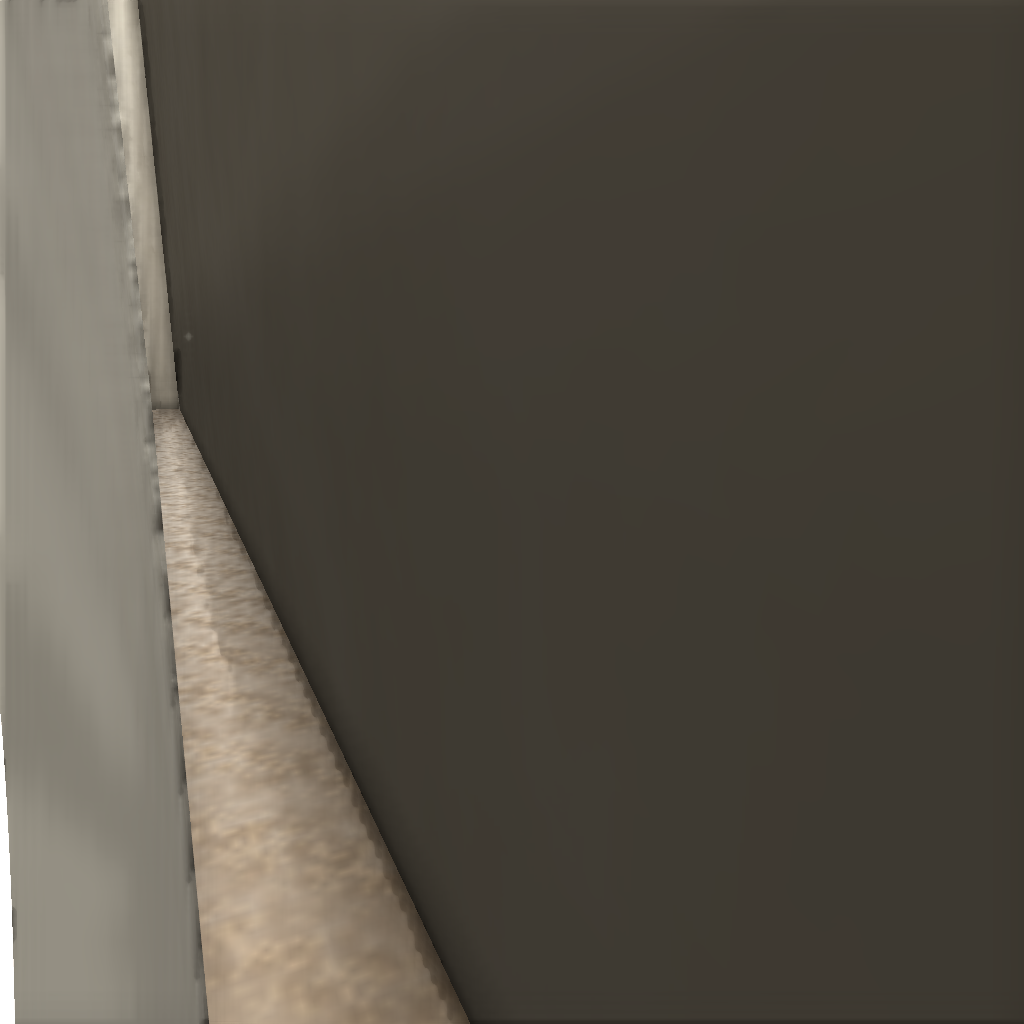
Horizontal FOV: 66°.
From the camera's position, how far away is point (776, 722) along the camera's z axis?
0.369ft

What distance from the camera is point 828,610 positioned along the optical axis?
0.102 metres

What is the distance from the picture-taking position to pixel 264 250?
0.516 metres

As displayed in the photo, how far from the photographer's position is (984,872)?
0.279 feet

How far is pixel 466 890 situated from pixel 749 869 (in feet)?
0.517

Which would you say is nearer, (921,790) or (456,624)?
(921,790)

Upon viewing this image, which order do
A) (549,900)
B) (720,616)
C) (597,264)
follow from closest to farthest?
(720,616) < (597,264) < (549,900)

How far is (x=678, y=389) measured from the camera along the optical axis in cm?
12.6

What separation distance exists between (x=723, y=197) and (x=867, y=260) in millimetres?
28

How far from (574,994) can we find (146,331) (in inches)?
104.61

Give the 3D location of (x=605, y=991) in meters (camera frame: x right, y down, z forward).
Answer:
(0.020, 0.104, 0.171)

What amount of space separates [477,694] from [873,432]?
15.6 cm

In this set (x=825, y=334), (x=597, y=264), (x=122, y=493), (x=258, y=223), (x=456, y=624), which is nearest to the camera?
(x=122, y=493)

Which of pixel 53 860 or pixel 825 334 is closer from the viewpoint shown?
pixel 53 860

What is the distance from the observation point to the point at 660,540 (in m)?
0.135

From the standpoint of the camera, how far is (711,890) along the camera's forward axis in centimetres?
13.1

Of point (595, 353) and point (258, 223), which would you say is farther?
point (258, 223)

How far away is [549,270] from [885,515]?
0.303 ft

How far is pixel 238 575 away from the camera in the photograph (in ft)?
2.511

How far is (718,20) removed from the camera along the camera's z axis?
10.9cm

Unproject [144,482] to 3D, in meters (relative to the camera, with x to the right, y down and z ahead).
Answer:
(-0.084, -0.007, 0.180)

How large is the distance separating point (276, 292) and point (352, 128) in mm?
218

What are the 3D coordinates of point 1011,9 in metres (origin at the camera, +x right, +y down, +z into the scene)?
(0.047, -0.047, 0.074)
